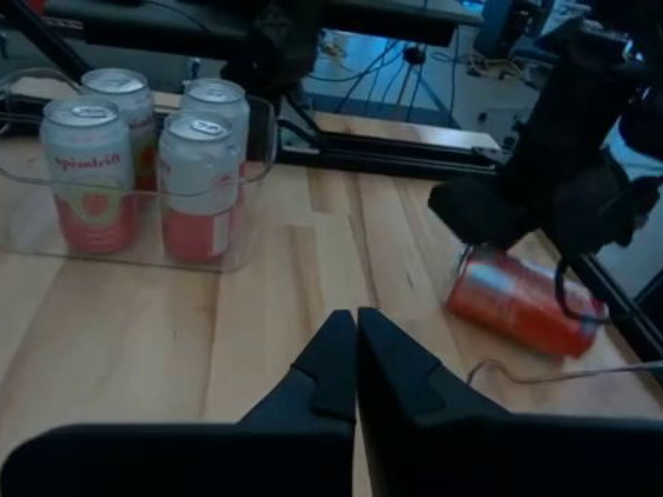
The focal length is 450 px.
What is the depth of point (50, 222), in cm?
43.1
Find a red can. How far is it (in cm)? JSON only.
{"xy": [503, 296], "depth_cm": 38.3}
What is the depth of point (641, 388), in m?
0.384
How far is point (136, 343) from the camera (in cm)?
34.5
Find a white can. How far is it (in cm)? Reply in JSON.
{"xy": [199, 159], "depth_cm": 33.2}
